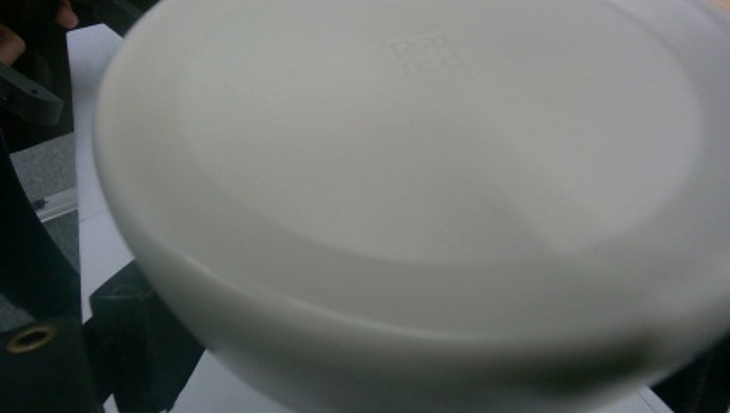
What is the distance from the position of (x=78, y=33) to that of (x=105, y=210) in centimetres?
24.1

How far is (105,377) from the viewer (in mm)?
60

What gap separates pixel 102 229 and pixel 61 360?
19.3cm

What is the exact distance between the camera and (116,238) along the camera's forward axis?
8.23 inches

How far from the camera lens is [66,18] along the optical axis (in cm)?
24.8

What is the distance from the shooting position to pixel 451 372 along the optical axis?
0.059 m

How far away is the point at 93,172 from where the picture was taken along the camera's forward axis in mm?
241

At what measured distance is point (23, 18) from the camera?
0.839ft

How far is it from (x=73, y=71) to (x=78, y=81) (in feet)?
0.062

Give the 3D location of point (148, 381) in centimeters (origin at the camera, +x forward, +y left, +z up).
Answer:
(6.3, 3.7, -3.0)

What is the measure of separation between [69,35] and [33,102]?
0.216m

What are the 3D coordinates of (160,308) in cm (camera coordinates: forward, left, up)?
(6.6, 3.6, -1.8)

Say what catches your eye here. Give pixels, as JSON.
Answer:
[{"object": "bowl", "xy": [414, 188]}]

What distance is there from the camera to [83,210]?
0.222 meters

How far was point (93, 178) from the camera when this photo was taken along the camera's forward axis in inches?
9.37

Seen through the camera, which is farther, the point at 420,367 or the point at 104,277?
the point at 104,277
